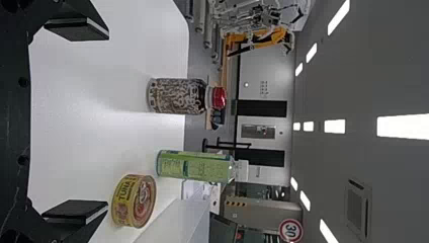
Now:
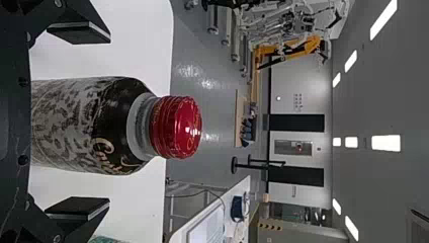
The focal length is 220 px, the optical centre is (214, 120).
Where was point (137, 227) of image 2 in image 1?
hidden
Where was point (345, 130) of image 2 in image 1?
[304, 115]
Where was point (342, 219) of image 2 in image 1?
[298, 194]
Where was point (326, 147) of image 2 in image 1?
[287, 131]
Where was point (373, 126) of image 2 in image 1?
[327, 111]
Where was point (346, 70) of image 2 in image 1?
[307, 61]
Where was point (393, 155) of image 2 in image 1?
[339, 137]
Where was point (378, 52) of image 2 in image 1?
[334, 46]
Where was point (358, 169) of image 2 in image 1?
[313, 150]
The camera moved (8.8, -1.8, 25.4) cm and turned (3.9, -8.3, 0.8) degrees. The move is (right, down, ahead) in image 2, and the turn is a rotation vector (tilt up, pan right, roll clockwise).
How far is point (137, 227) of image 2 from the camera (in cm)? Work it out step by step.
Match in image 1: hidden, so can't triangulate
Estimated depth ≈ 29.6 cm
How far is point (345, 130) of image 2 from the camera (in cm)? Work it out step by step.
Match in image 1: (304, 115)
Lens distortion: small
Corrected for the turn = (304, 115) rotated by (-3.9, 8.3, -0.8) degrees = (344, 129)
Disparity in x = 344 - 345 = -1 px, too small to triangulate
Estimated depth ≈ 722.8 cm
